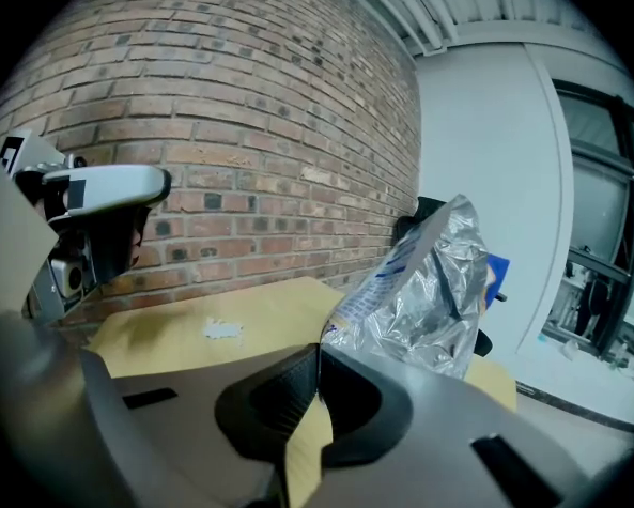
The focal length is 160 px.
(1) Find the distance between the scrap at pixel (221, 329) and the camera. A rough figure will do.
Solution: 25 centimetres
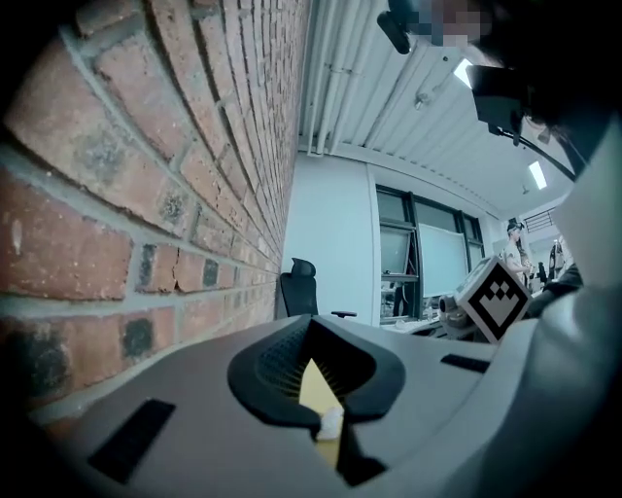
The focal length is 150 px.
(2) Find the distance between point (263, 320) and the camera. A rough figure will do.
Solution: 65 centimetres
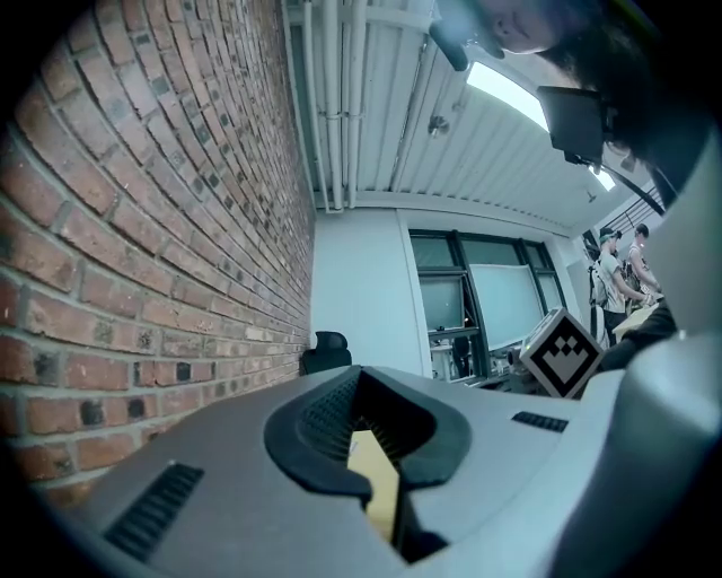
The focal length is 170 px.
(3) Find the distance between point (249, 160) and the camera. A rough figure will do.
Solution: 48 centimetres
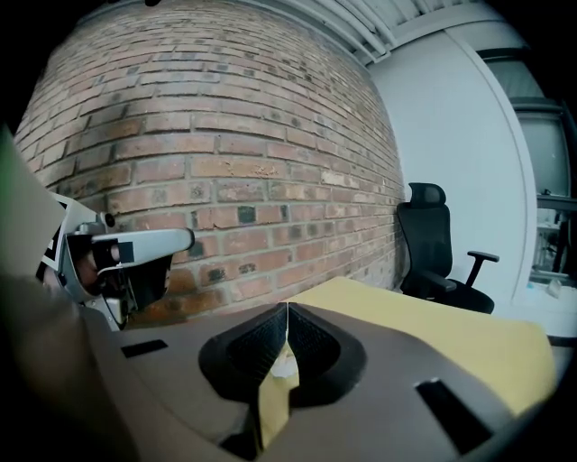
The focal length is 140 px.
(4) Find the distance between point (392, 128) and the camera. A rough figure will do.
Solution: 86 centimetres
